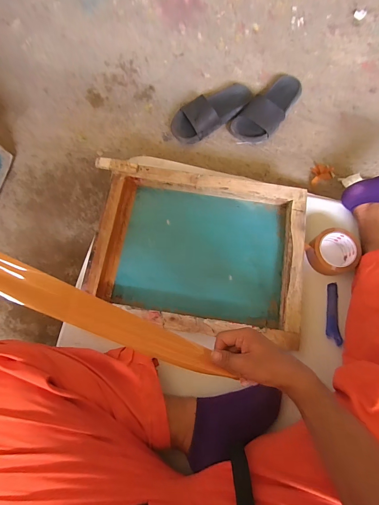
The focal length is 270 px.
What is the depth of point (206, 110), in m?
0.785
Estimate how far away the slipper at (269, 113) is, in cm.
81.2
